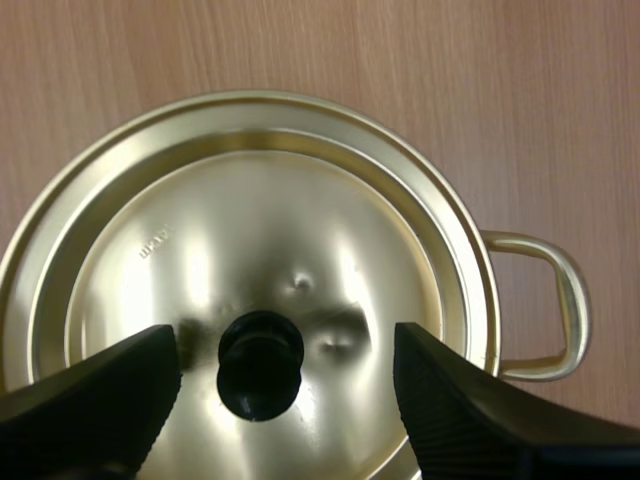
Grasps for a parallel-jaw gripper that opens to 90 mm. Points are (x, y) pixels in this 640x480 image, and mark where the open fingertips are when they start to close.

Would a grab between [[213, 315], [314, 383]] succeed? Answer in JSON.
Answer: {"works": true}

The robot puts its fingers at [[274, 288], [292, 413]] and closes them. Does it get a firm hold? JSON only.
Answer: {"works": true}

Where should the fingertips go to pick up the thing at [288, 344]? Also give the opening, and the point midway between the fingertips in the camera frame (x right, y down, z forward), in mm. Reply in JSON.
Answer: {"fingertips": [[186, 339], [332, 368]], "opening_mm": 51, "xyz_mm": [-23, 39, 133]}

